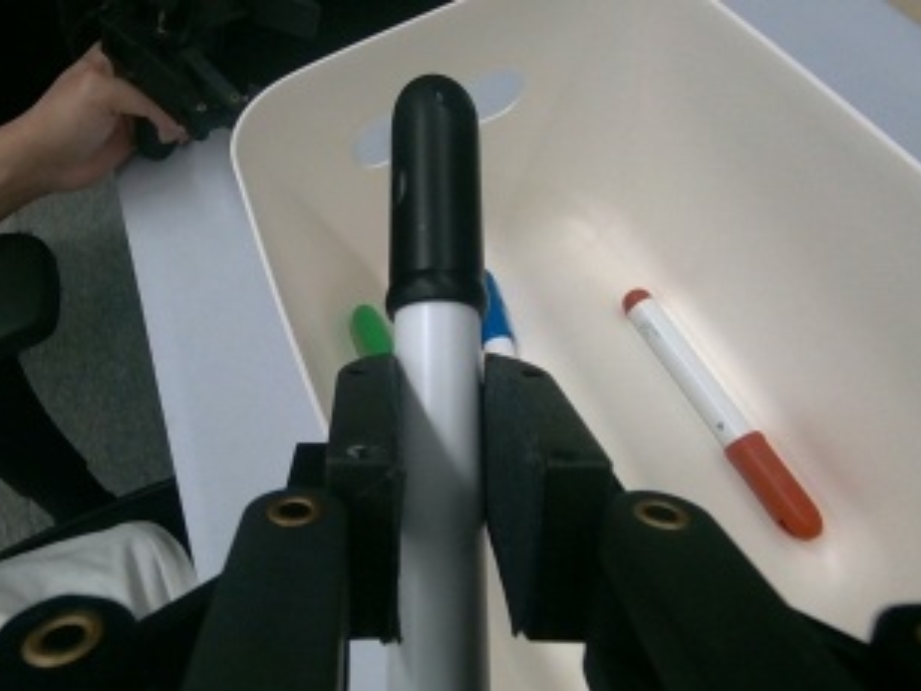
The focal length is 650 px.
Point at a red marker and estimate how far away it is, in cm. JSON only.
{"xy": [758, 465], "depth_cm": 27.4}
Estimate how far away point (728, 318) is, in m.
0.298
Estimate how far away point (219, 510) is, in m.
0.332
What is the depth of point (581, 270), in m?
0.349
